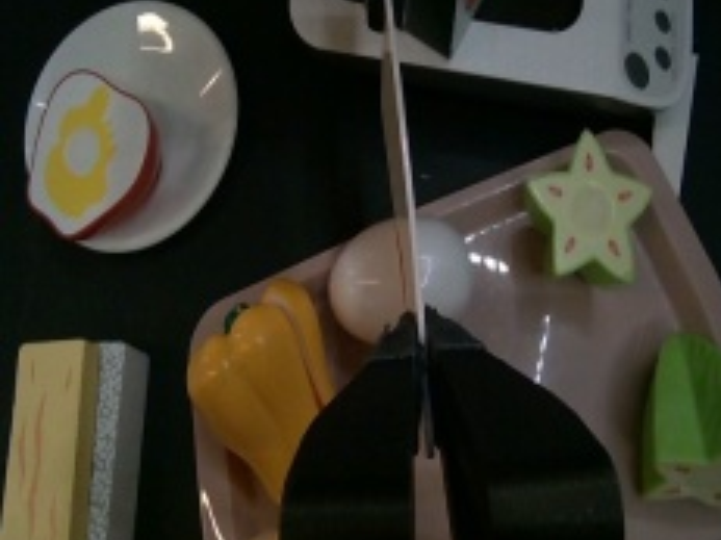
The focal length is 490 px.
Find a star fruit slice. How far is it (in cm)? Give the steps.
Location: (585, 204)
Edge pixels: (526, 193), (636, 218)
Size in the image = √((636 − 526)² + (218 − 193)²) = 113 px
Actual size ≈ 4.7 cm
Distance from the camera = focal length × actual size ÷ size in the image = 490 × 4.7 ÷ 113 = 20.4 cm
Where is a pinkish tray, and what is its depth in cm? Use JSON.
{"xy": [578, 338], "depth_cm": 22.5}
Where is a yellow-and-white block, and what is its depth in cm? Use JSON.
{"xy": [70, 479], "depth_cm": 18.5}
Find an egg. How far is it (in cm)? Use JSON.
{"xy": [363, 279], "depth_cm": 19.6}
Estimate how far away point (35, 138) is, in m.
0.227
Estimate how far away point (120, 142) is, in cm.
22.2
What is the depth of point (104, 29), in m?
0.261
